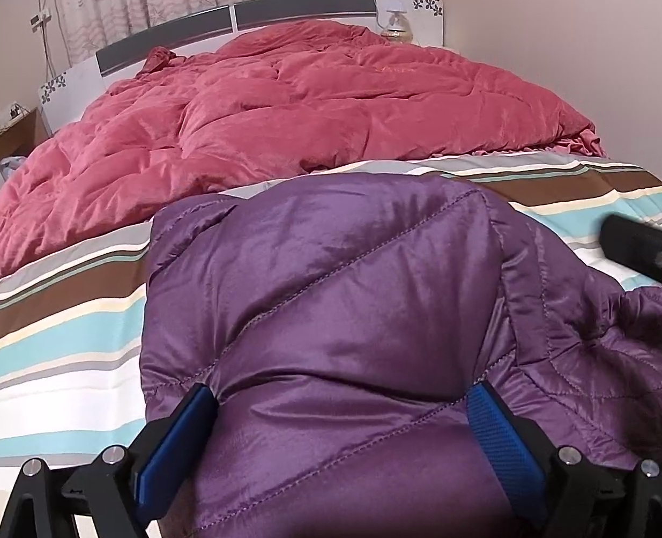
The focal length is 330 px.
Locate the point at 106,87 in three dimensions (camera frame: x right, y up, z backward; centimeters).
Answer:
(-146.4, 123.5, -156.3)

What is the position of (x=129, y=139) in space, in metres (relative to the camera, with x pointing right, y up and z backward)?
(-0.444, 0.296, -0.597)

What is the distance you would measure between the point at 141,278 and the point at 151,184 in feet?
0.942

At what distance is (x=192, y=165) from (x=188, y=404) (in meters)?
0.510

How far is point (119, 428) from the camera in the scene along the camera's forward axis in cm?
17.1

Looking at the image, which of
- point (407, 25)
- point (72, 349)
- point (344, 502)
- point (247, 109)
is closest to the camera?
point (344, 502)

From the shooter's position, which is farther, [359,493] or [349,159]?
[349,159]

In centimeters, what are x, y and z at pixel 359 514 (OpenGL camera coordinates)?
(0.8, -7.4, -8.1)

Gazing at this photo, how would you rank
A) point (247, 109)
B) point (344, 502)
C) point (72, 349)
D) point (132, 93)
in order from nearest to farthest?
point (344, 502), point (72, 349), point (247, 109), point (132, 93)

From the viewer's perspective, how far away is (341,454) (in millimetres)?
98

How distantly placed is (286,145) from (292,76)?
1.433ft

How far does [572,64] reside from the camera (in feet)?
3.325

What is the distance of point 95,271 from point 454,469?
1.172 feet

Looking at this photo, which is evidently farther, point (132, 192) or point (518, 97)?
point (518, 97)

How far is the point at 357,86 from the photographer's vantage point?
724mm

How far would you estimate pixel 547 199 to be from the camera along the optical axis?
370 millimetres

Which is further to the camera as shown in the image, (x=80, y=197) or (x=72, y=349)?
(x=80, y=197)

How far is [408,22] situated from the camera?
1836 millimetres

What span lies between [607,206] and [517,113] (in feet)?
1.341

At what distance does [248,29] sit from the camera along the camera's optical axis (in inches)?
65.26

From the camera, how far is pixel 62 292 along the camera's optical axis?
0.266m

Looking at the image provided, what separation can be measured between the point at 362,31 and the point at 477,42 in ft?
2.475

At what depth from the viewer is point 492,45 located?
1501mm
